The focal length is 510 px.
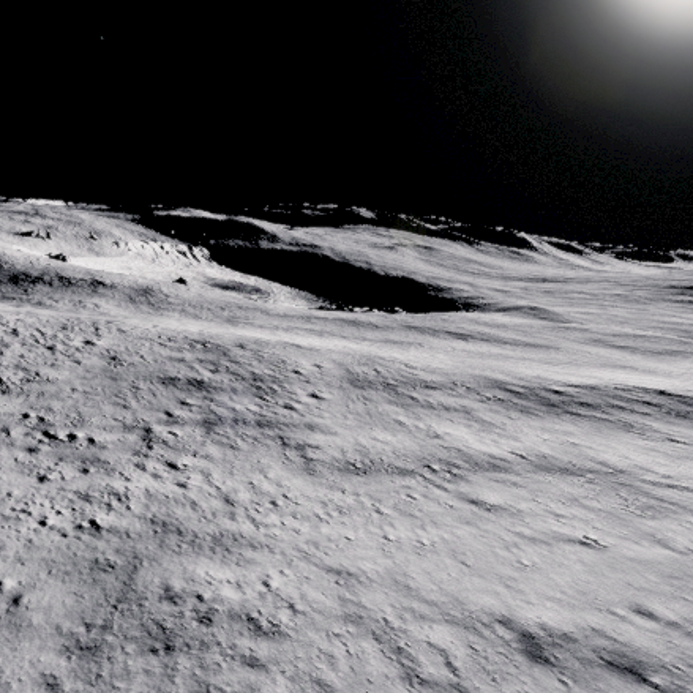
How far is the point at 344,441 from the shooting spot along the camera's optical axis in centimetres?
2689

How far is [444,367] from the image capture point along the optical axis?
4749 centimetres

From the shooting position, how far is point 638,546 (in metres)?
17.7

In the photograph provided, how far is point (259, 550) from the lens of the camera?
16171 millimetres

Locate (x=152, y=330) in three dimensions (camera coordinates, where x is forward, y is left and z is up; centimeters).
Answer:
(4827, 1876, 156)

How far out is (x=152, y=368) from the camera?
35.9 meters

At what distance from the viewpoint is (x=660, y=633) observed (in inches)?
517

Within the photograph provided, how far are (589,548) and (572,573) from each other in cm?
210

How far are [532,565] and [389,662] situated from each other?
644cm

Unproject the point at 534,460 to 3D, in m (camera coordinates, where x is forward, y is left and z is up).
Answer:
(26.52, -9.54, -5.73)

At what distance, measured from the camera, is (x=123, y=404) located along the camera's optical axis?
2898 centimetres

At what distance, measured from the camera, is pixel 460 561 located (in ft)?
52.9

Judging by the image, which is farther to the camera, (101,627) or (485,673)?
(101,627)

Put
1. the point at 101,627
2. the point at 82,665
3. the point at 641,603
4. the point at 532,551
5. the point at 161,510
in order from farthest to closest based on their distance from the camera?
the point at 161,510 > the point at 532,551 > the point at 641,603 > the point at 101,627 > the point at 82,665

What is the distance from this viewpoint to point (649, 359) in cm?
7521

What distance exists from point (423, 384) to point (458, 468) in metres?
15.4

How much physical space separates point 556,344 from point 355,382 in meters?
52.9

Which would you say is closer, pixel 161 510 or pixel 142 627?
pixel 142 627

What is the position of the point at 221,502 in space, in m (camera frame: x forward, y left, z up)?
(19.27, 4.69, -5.80)

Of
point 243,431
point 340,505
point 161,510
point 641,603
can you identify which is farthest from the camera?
point 243,431

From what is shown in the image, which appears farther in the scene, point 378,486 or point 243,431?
point 243,431

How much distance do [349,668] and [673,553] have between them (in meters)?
12.1

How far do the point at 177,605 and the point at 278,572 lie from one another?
9.52ft
